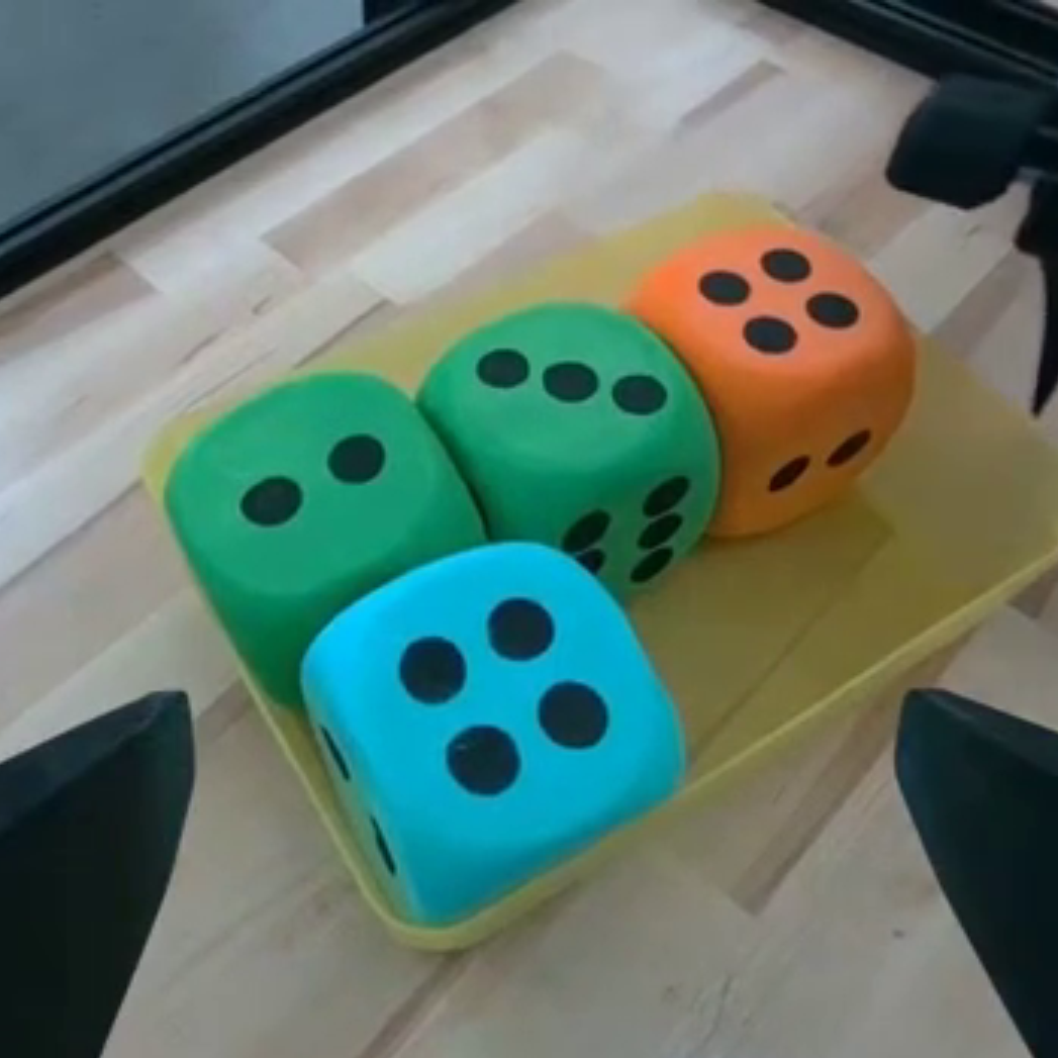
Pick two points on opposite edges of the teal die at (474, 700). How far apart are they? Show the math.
True size ≈ 8.0 cm
Endpoints: (404, 578), (565, 859)
Size in the image = √((565 − 404)² + (859 − 578)²) = 324 px
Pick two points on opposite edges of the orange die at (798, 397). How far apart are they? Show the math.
True size ≈ 9.8 cm
Endpoints: (738, 232), (834, 494)
Size in the image = √((834 − 738)² + (494 − 232)²) = 279 px
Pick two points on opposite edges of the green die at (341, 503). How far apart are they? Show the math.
True size ≈ 7.9 cm
Endpoints: (207, 598), (435, 438)
Size in the image = √((435 − 207)² + (598 − 438)²) = 279 px
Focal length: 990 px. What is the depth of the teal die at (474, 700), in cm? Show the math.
Distance from the camera = focal length × true size ÷ size in the image = 990 × 8.0 ÷ 324 = 24.4 cm
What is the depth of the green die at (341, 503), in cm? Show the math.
Distance from the camera = focal length × true size ÷ size in the image = 990 × 7.9 ÷ 279 = 28.0 cm
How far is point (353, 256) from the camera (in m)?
0.46
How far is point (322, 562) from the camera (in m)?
0.27
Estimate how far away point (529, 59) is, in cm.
54.2
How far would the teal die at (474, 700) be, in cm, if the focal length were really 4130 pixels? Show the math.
Distance from the camera = focal length × true size ÷ size in the image = 4130 × 8.0 ÷ 324 = 102.0 cm
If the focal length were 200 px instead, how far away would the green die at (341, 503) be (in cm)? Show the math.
Distance from the camera = focal length × true size ÷ size in the image = 200 × 7.9 ÷ 279 = 5.7 cm
